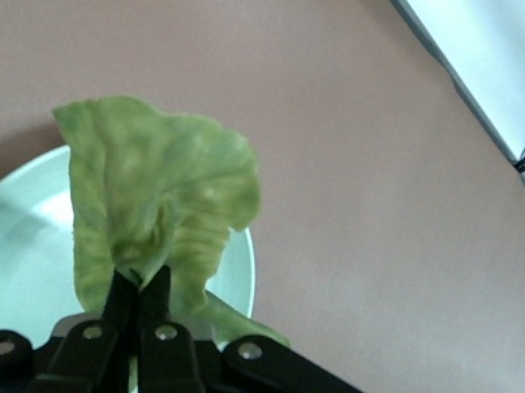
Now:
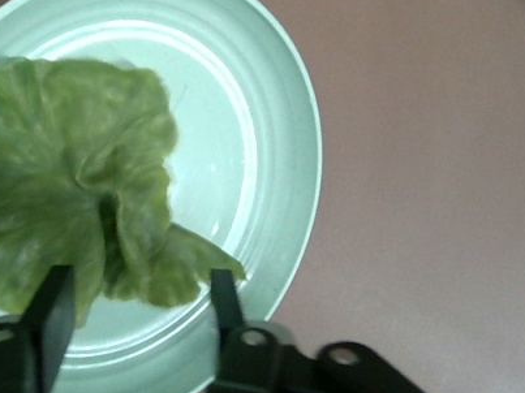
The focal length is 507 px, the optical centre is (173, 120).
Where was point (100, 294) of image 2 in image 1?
hidden
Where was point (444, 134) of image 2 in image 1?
[378, 197]
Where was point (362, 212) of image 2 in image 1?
[311, 279]
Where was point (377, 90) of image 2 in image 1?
[309, 177]
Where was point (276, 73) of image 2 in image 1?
hidden
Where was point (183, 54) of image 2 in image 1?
hidden
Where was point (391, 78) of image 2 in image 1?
[321, 165]
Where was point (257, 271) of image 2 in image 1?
hidden
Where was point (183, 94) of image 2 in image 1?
hidden
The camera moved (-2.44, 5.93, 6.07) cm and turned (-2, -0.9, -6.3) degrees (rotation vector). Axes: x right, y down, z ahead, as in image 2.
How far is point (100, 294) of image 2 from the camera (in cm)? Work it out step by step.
Same point in image 1: hidden, so can't triangulate
Depth by eye ~ 21.6 cm
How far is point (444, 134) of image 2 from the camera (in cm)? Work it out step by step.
Same point in image 1: (378, 197)
Lens distortion: small
Without the rotation = (378, 197) rotated by (2, 0.9, 6.3) degrees = (377, 202)
Shift in y = 202 - 134 = 68 px
Pixels from centre = 202 - 120 = 82 px
Depth = (focal length * move down - pixels from centre * move ahead) / shift = (507 * 5.93 - 82 * 6.07) / 68 = (3006.51 - 497.74) / 68 = 2508.77 / 68 = 36.9 cm
